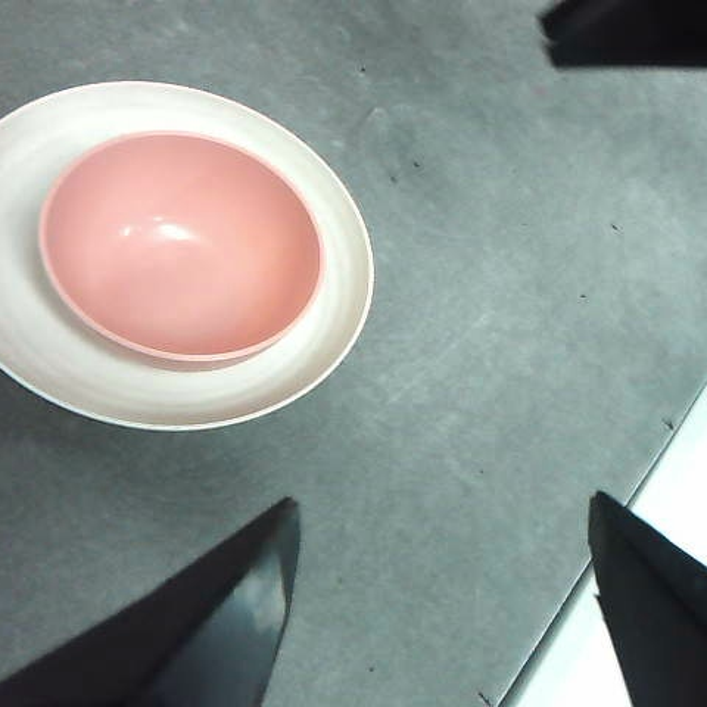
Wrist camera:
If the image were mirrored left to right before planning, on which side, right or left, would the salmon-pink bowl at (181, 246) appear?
Right.
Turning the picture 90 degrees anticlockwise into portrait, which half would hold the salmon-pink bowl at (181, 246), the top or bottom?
Bottom.
